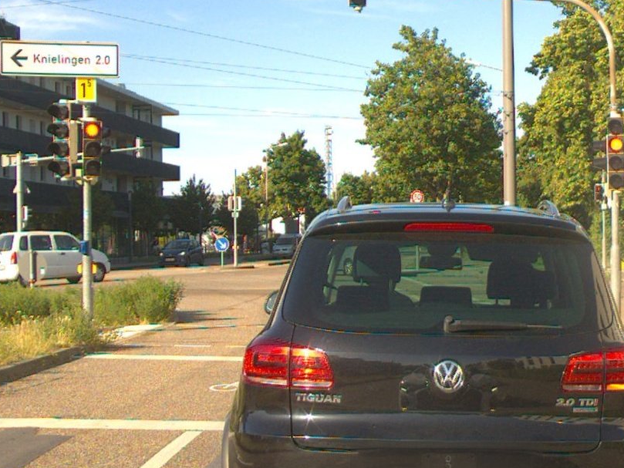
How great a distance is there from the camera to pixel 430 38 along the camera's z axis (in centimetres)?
6937

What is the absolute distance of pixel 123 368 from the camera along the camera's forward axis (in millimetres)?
14661

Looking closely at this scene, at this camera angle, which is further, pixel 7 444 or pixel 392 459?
pixel 7 444

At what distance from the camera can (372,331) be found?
15.3 ft

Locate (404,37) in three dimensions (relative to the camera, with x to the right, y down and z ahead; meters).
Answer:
(5.14, -10.44, 69.18)

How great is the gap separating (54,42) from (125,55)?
1072mm

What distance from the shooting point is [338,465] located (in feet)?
15.3

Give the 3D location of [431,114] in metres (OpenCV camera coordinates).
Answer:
(6.38, -6.10, 66.54)

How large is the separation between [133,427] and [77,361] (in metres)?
5.36

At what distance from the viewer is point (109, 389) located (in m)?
12.7

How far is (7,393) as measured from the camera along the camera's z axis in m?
12.4

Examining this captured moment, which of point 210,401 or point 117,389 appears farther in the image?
point 117,389

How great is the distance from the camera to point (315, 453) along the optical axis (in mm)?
4709

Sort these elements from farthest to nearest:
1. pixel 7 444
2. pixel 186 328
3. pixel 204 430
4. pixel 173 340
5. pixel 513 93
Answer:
pixel 513 93 > pixel 186 328 > pixel 173 340 > pixel 204 430 > pixel 7 444

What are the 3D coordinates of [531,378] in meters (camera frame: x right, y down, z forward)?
(0.81, 0.51, 4.57)

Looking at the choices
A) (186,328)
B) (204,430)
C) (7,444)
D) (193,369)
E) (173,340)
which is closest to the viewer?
(7,444)

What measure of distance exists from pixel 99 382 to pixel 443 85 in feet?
181

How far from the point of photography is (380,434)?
462 cm

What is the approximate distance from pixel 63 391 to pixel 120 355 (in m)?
3.63

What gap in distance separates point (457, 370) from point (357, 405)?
39 centimetres

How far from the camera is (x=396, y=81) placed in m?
68.4

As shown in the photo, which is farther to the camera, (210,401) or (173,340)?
(173,340)

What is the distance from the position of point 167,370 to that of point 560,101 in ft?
119
